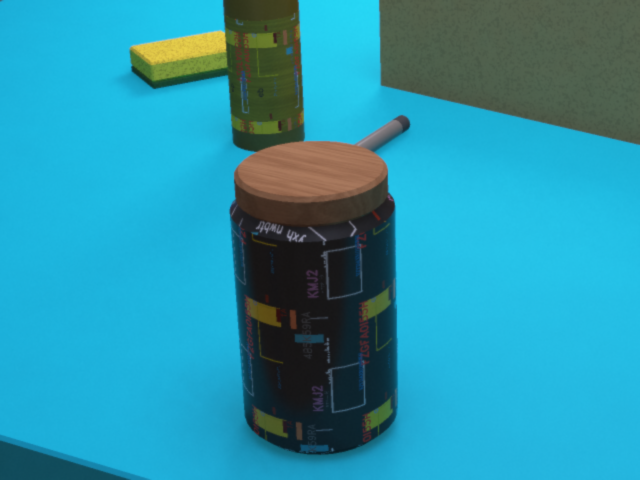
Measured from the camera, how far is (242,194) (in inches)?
23.94

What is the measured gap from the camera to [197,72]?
3.867 feet

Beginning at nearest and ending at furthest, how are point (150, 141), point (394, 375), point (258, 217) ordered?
point (258, 217), point (394, 375), point (150, 141)

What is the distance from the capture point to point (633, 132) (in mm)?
1004

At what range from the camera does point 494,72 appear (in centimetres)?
106.8

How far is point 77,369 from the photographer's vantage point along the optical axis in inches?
28.92

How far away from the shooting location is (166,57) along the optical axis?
3.832 feet

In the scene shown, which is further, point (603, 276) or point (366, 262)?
point (603, 276)

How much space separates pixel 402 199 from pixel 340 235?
13.23 inches

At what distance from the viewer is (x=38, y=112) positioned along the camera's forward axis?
112.3cm

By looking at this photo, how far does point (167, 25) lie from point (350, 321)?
2.601 ft

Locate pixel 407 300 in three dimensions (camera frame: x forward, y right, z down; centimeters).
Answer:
(79.3, 5.2, 3.6)

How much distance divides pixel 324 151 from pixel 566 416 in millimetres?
184

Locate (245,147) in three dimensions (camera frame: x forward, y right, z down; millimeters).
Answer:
(1024, -58, -72)

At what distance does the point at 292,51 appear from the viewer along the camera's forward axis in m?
0.996

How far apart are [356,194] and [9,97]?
644mm

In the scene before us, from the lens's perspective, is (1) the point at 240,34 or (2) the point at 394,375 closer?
(2) the point at 394,375
